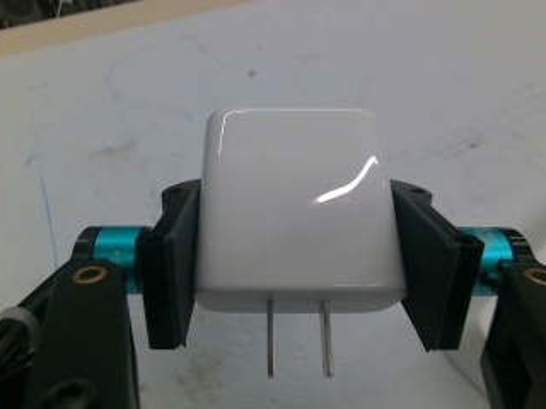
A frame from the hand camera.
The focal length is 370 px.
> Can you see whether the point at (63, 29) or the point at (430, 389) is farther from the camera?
point at (63, 29)
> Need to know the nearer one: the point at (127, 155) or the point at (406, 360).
point at (406, 360)
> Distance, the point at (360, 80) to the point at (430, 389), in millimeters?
193
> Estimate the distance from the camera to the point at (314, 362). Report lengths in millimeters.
151
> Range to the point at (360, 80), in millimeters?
257
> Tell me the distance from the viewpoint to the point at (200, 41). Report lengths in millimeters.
279
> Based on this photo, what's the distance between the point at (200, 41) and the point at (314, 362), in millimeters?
239
